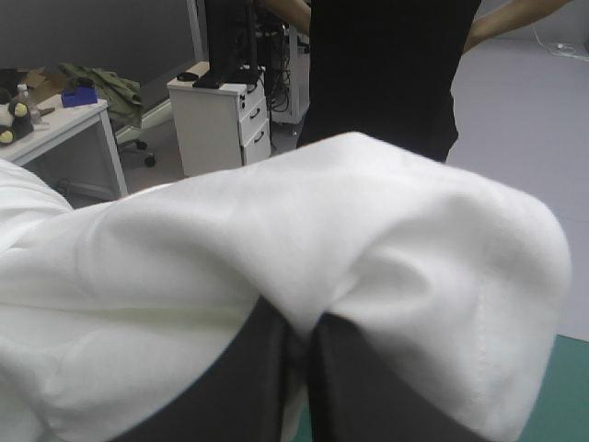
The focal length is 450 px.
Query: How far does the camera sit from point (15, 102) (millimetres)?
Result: 1835
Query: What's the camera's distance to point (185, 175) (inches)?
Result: 109
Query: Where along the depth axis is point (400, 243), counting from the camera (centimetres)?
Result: 10
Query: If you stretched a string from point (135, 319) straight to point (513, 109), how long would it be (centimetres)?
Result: 360
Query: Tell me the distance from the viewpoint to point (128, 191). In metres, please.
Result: 2.62
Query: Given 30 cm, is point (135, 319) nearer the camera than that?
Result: yes
